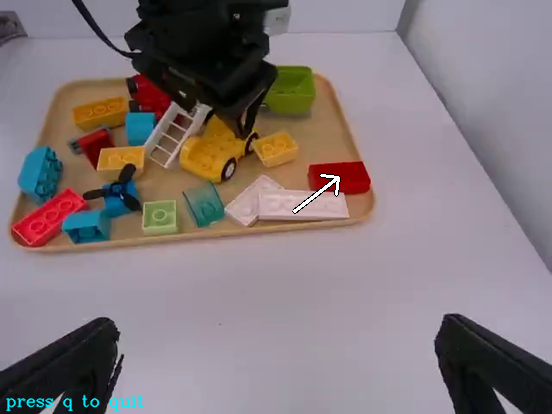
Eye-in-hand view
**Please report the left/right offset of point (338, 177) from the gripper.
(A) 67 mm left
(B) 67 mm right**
(B) 67 mm right

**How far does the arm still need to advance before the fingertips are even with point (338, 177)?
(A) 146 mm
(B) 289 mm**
(B) 289 mm

